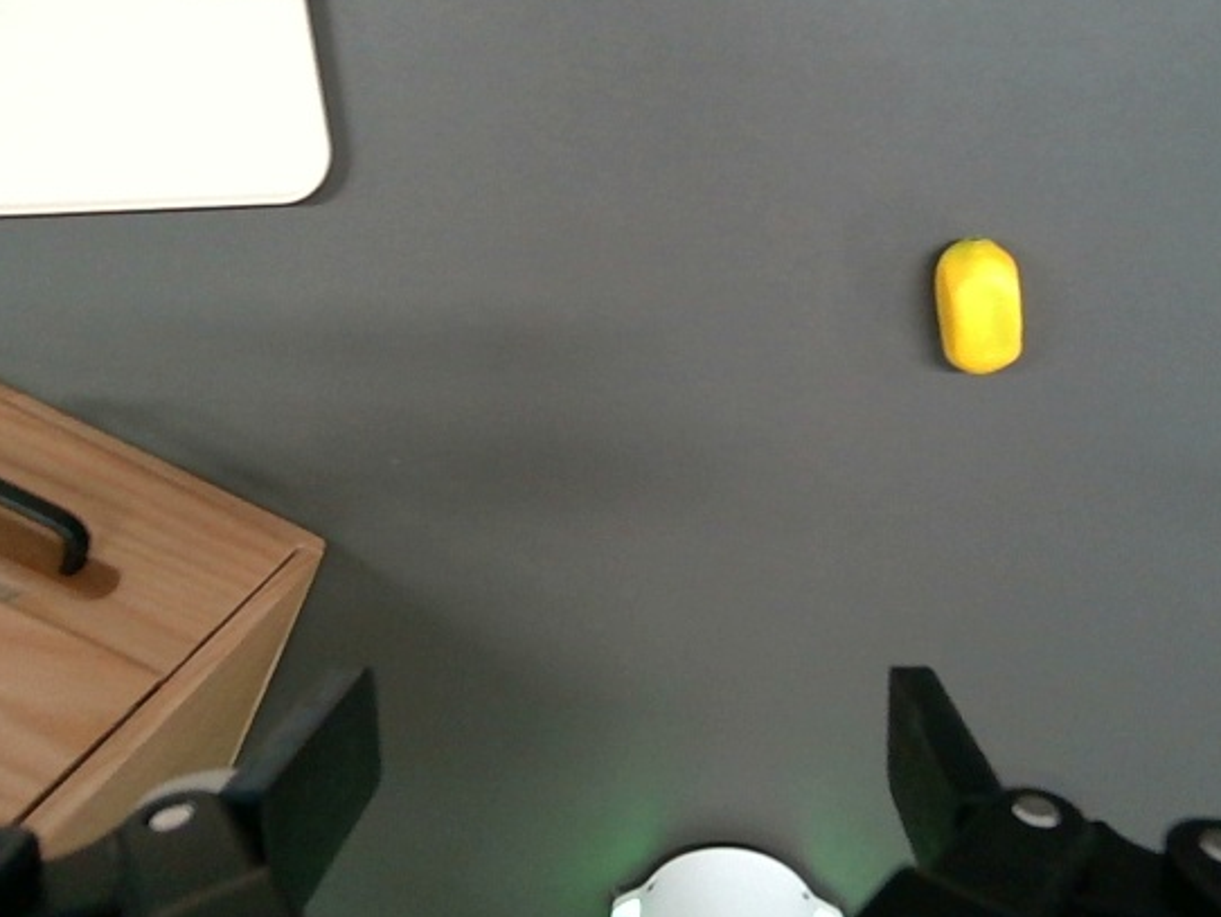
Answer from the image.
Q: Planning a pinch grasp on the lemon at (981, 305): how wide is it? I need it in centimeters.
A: I'd say 5.0 cm.
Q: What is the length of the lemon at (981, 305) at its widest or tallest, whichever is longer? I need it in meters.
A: About 0.079 m.
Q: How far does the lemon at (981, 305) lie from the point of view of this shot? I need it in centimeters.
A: That's 49.1 cm.
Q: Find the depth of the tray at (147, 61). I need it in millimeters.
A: It's roughly 517 mm from the lens.
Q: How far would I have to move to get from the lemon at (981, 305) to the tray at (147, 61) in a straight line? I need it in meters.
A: roughly 0.514 m
